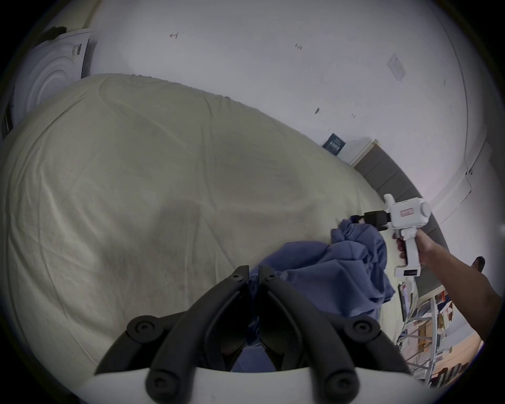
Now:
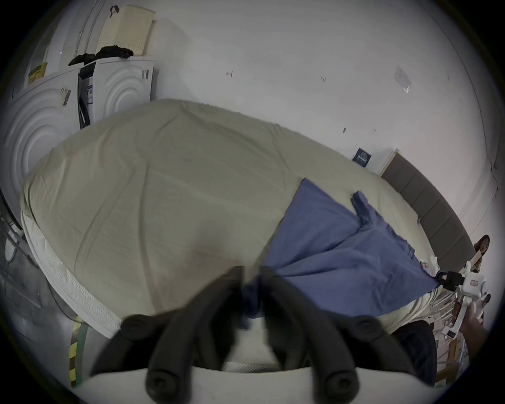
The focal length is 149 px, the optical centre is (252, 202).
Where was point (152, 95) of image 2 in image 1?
[85, 72]
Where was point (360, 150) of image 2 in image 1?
[333, 136]
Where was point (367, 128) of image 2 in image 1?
[345, 111]
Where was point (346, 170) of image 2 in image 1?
[319, 167]
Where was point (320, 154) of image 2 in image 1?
[282, 142]
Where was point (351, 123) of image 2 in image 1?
[326, 104]
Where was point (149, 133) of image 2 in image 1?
out of view
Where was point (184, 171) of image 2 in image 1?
out of view
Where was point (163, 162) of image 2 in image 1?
out of view
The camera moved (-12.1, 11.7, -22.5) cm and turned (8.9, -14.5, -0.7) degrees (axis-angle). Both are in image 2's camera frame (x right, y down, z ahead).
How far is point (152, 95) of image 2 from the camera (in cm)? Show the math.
In image 1: (85, 72)
Lens distortion: too large to triangulate
Estimated depth ≈ 89.7 cm
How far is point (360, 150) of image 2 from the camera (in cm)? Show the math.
In image 1: (333, 136)
Lens distortion: too large to triangulate
Estimated depth ≈ 106.7 cm
